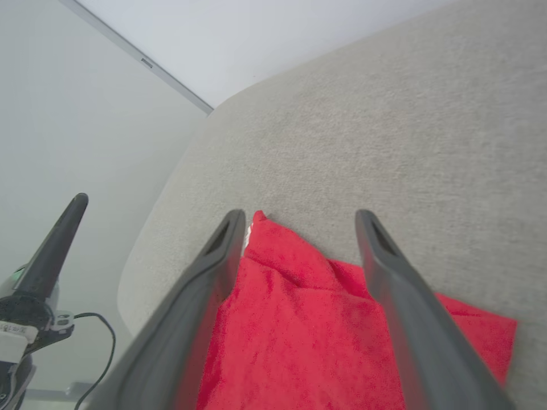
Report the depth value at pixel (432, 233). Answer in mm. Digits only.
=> 166
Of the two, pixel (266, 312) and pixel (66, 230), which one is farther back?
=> pixel (66, 230)
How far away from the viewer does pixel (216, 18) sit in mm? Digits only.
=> 652
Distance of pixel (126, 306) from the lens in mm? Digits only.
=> 436
